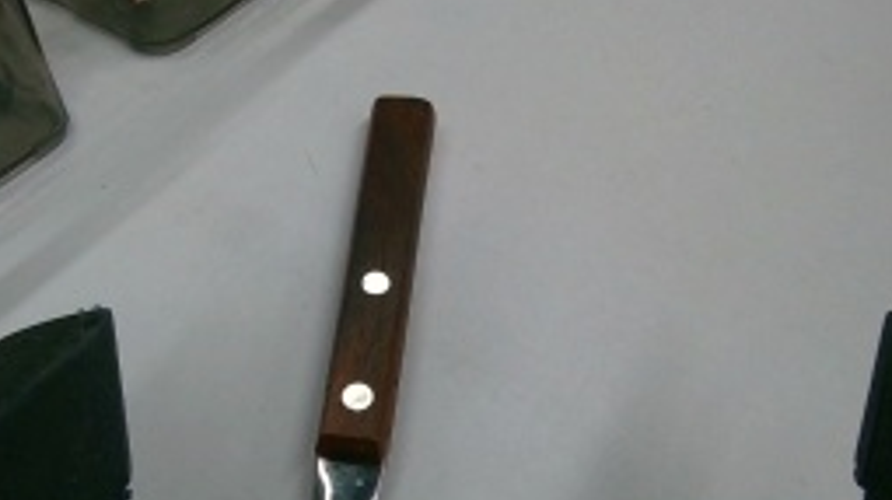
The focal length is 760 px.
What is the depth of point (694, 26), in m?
0.240
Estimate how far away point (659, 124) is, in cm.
21.1
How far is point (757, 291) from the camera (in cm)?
17.8
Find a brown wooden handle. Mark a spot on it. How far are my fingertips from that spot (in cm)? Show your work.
Where the fingertips would meet: at (487, 336), depth ≈ 11.4 cm
Brown wooden handle: at (358, 410), depth ≈ 14.2 cm
Ahead = object depth − fingertip depth = 14.2 − 11.4 = 2.8 cm
Right of the fingertips ≈ -2.2 cm
Down from the fingertips ≈ 1.6 cm
Total distance = √(ahead² + right² + down²) = √(2.8² + (-2.2)² + 1.6²) = 3.9 cm
